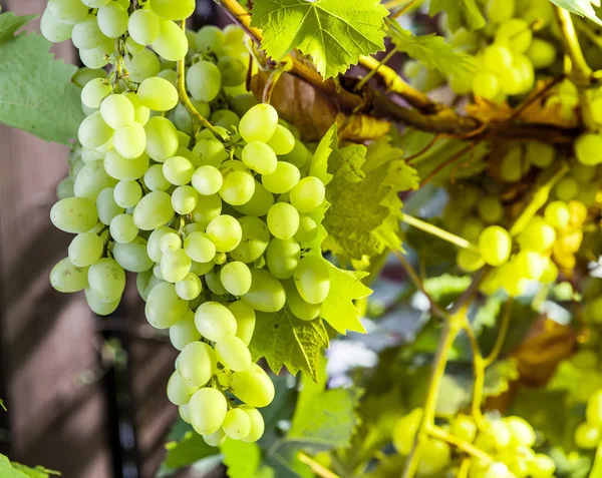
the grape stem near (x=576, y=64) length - 8 cm.
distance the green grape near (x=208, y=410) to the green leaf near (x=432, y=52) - 24 cm.
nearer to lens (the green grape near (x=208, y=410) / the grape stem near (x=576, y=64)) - The green grape.
